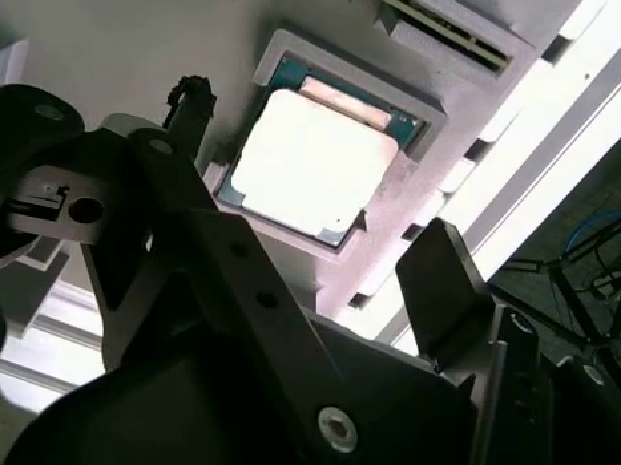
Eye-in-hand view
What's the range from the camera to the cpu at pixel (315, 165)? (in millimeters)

163 mm

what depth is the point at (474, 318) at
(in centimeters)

12.7 cm

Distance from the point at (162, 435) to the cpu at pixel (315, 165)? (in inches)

4.4 in

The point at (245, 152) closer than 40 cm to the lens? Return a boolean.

True

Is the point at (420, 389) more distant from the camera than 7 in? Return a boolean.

False

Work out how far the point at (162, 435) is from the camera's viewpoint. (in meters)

0.063 m

